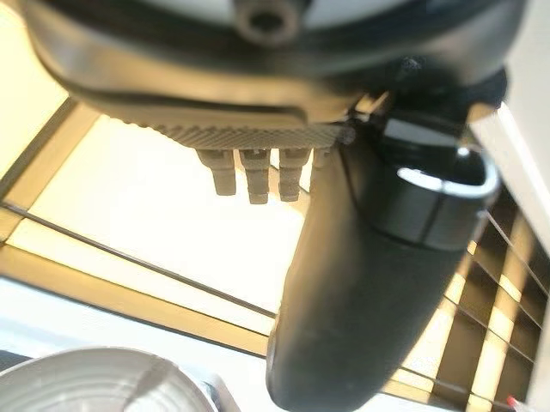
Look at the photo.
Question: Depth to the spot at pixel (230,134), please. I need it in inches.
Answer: Roughly 2.7 in from the viewpoint.

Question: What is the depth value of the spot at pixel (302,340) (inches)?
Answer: That's 2.8 in.

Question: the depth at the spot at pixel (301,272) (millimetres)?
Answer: 68 mm, roughly.

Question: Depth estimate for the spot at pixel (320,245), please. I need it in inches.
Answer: Maybe 2.4 in.

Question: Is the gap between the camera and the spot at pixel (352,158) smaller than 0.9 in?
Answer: no

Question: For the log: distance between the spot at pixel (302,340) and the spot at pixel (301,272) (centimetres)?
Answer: Close to 1.9 cm.

